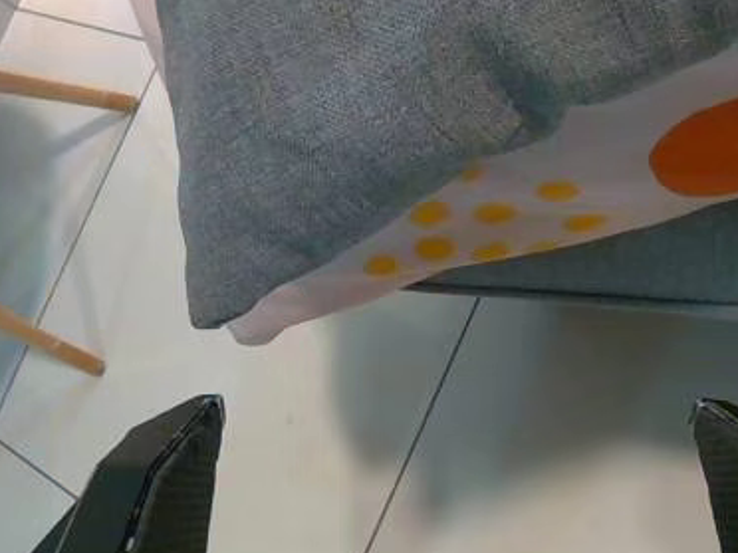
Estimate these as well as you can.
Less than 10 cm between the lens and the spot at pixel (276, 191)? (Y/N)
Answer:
N
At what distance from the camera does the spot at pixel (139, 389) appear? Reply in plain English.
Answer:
It's 99.5 cm away.
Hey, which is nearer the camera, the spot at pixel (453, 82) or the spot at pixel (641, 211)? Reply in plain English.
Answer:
Pretty sure it's the spot at pixel (453, 82).
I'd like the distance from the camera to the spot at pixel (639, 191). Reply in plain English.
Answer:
It's about 29.6 cm away.
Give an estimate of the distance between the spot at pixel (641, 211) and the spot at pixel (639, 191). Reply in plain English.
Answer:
Roughly 1.4 cm.
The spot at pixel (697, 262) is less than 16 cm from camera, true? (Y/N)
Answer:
N
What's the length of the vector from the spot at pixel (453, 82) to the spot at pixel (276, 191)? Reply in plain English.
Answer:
About 5.3 cm apart.
